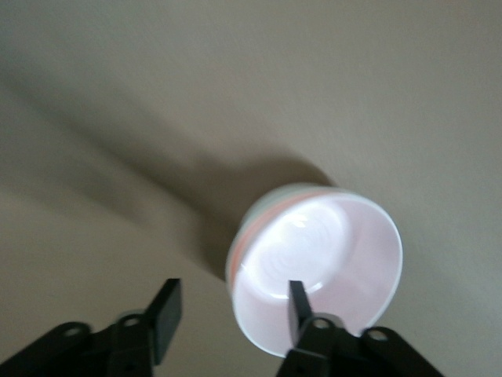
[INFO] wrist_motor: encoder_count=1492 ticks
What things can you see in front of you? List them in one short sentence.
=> I can see a stack of pale cups or bowls on a plain beige surface, and the two black fingers of my gripper.
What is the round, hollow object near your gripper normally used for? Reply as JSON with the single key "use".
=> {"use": "holding food or drink"}
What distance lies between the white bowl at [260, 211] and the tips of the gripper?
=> approximately 0.066 meters
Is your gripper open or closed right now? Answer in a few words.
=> It is open.
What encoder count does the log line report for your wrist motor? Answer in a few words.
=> 1492 ticks
